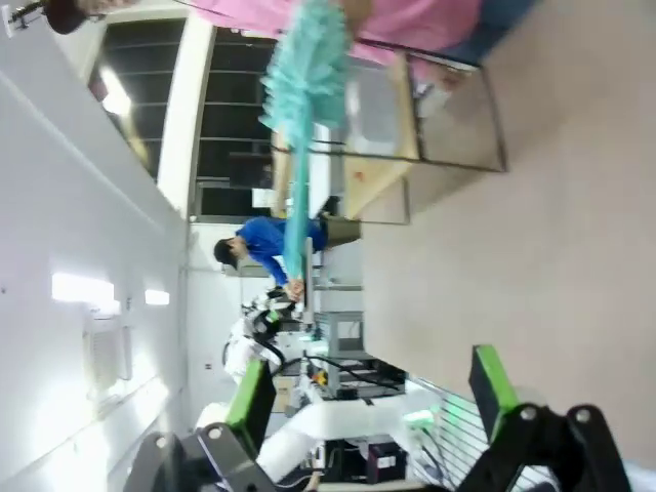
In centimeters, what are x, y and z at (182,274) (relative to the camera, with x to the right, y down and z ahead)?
(-220.8, 31.1, 573.8)

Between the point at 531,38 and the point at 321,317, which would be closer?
the point at 531,38

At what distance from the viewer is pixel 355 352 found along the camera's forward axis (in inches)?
98.61

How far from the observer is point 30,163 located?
175.1 centimetres

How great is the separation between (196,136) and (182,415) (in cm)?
453.7

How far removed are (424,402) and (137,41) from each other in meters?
6.15

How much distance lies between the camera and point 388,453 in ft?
7.11

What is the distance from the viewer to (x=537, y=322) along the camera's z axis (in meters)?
0.46

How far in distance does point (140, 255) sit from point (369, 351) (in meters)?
3.49

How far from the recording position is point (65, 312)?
2.23 metres

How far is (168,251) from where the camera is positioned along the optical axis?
5.05 m

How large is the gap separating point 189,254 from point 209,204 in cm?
89.0

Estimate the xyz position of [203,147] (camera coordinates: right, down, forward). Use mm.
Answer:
(-1860, -1723, 5599)

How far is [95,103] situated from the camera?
2567 millimetres

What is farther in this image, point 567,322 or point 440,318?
point 440,318

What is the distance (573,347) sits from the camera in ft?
1.27

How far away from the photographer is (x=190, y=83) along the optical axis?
5133mm

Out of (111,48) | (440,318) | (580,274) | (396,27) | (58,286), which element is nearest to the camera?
(580,274)

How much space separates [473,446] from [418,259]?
18.72 inches

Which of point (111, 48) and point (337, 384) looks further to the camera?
point (111, 48)

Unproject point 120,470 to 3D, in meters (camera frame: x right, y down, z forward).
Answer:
(-1.886, 2.044, 2.748)

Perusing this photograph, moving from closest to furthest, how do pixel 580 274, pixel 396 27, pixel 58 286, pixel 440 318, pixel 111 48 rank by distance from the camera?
pixel 580 274, pixel 396 27, pixel 440 318, pixel 58 286, pixel 111 48

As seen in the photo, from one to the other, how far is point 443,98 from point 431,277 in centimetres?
38.1
